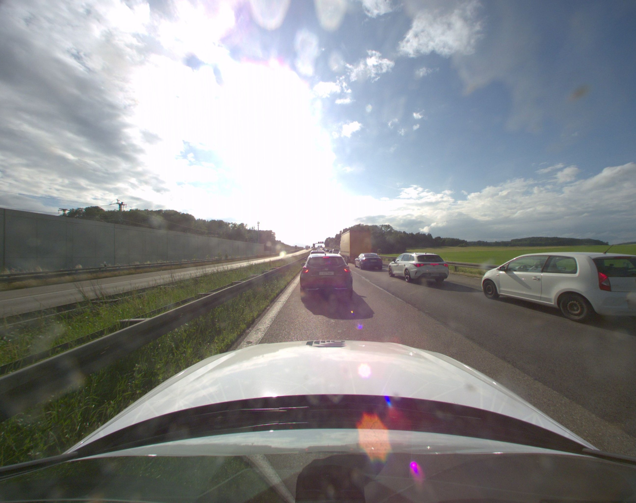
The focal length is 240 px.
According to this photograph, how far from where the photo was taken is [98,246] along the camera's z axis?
2694 cm

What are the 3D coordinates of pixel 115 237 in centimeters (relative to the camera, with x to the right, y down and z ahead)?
(-2538, -158, 2918)

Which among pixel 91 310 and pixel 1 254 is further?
pixel 1 254

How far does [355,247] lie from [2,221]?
3088 centimetres

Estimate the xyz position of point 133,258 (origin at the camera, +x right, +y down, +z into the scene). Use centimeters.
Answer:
(-2535, 111, 3186)

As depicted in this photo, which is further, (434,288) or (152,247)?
(152,247)

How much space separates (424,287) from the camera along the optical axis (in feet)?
32.4

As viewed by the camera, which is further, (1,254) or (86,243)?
(86,243)

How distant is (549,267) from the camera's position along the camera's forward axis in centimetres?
574

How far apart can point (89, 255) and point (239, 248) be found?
49.2 m

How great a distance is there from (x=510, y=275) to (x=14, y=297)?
66.5ft

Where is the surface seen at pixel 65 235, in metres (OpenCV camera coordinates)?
(-25.26, -1.45, 23.38)

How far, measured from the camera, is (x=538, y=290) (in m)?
5.88

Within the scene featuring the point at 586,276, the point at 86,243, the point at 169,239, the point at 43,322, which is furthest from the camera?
the point at 169,239

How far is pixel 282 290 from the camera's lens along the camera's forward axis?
963 cm

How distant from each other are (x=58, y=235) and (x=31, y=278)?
10.1 metres

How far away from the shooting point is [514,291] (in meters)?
6.57

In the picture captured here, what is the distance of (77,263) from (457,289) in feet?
112

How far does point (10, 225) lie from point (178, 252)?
23092 millimetres

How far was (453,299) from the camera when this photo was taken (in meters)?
7.29

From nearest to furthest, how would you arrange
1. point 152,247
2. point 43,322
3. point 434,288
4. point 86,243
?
point 43,322
point 434,288
point 86,243
point 152,247

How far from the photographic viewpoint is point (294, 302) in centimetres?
749

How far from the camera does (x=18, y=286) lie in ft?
48.4
